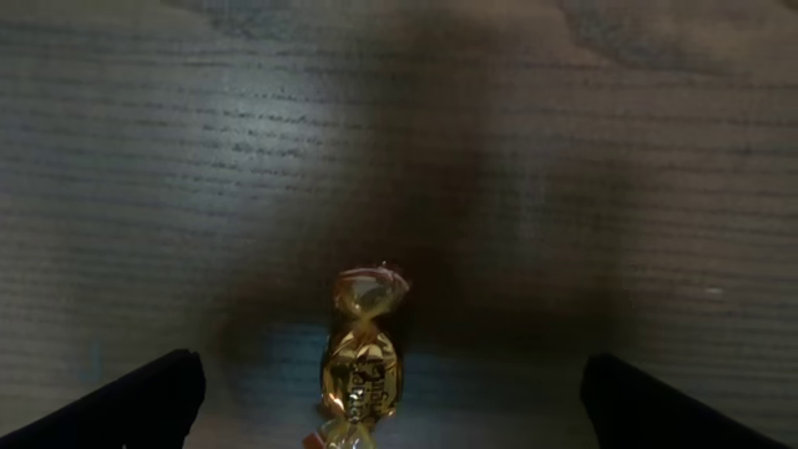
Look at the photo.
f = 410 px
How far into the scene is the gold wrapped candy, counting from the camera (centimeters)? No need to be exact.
10 cm
